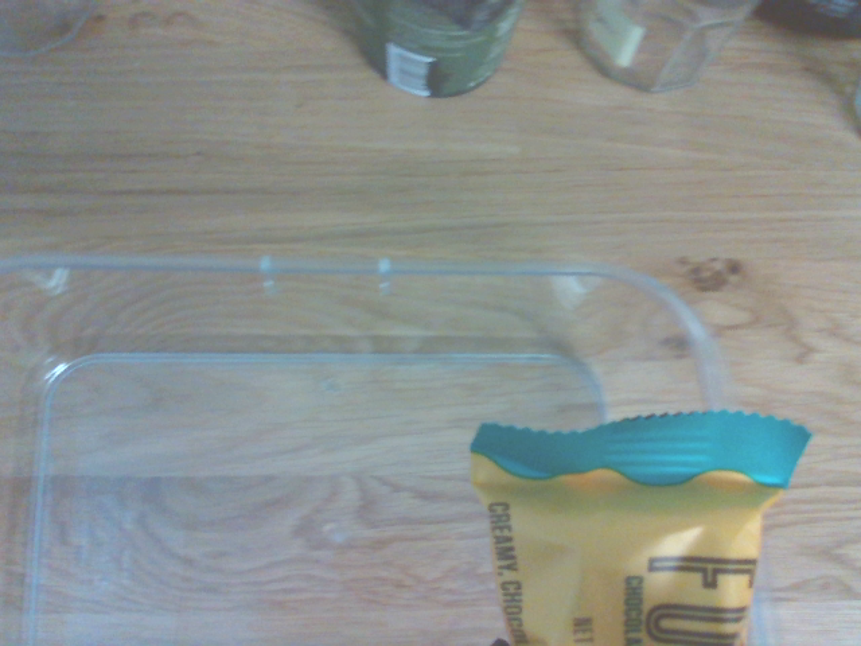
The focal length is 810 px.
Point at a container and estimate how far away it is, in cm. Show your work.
Location: (653, 46)
Edges: (580, 45), (723, 45)
Size in pixels = 723 - 580 = 143 px
Real size ≈ 6.2 cm
Depth = focal length · real size / size in pixels = 810 · 6.2 / 143 = 35.1 cm
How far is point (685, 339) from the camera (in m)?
0.351
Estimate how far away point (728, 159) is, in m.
0.378
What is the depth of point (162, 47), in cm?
36.0
